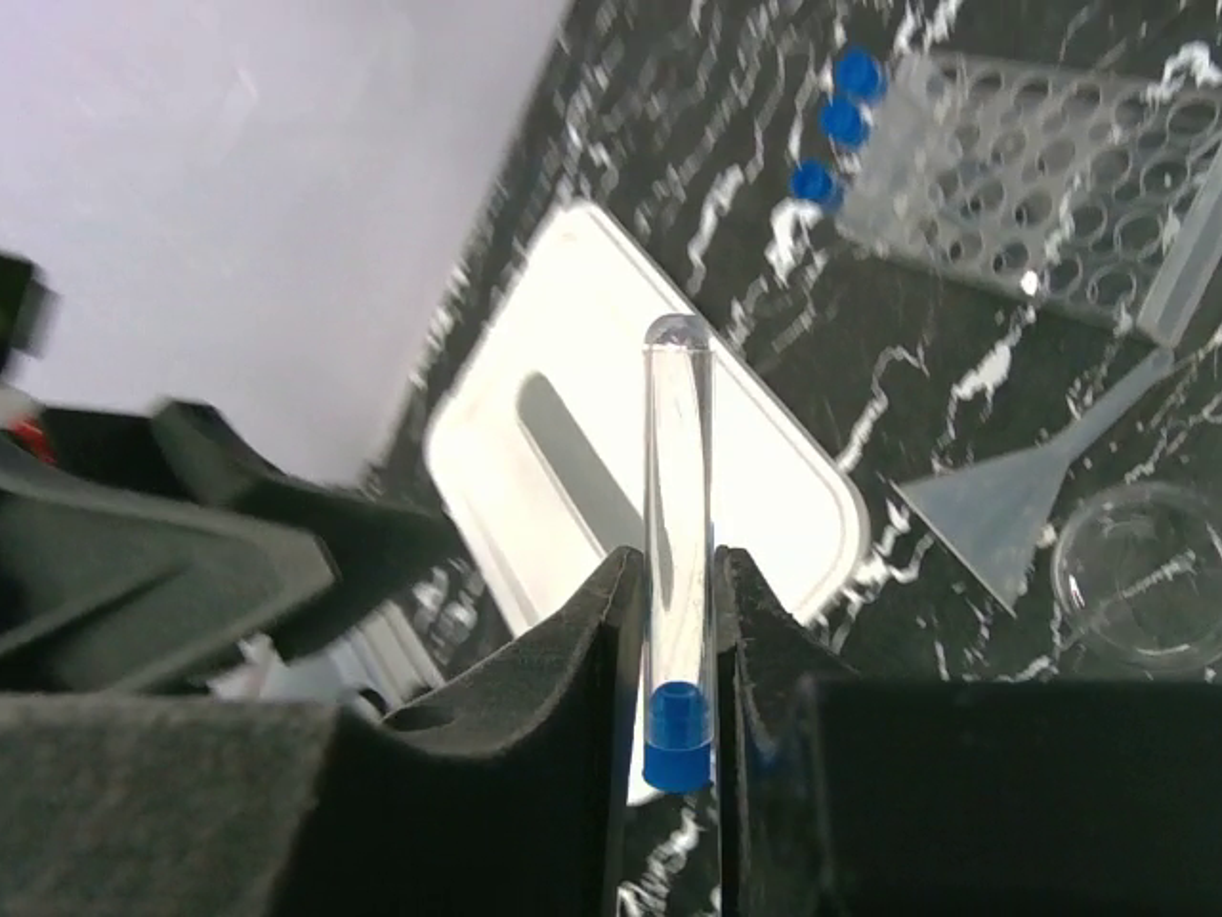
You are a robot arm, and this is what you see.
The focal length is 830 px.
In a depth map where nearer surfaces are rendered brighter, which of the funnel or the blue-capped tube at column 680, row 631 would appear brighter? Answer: The blue-capped tube.
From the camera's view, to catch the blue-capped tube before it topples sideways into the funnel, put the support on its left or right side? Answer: Right.
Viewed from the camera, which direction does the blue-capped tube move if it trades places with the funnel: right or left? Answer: Right.
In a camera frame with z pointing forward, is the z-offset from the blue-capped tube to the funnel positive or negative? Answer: Positive.
